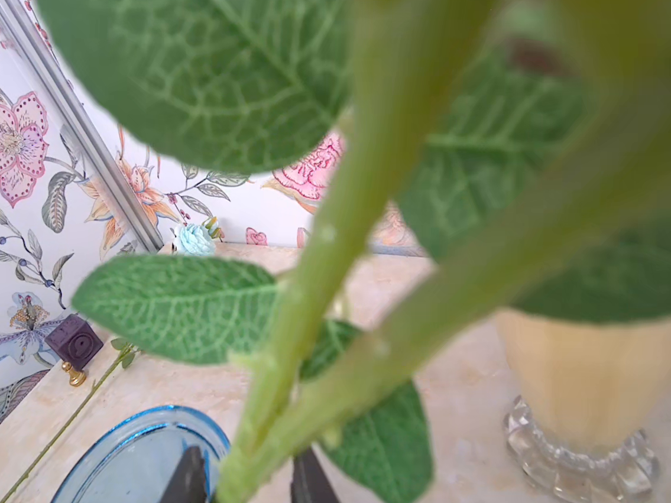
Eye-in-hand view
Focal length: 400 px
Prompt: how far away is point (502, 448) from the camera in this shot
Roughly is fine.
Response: Roughly 0.37 meters.

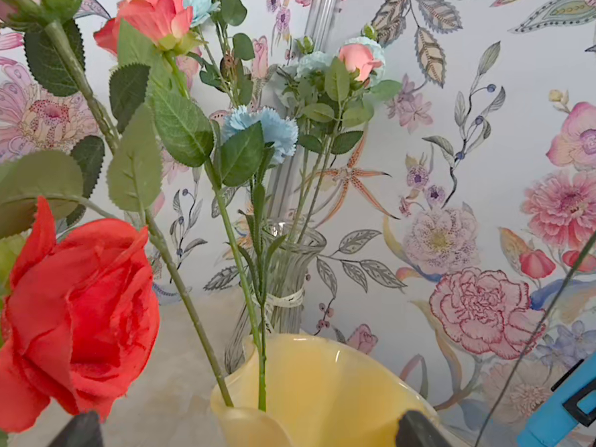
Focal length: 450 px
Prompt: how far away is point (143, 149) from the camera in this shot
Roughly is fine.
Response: Roughly 0.20 meters.

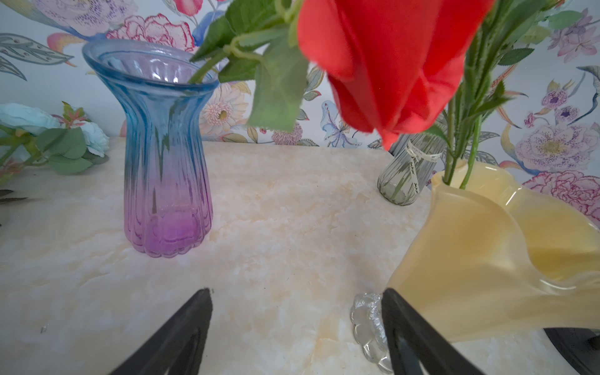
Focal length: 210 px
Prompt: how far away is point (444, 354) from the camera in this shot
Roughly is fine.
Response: Roughly 0.06 meters.

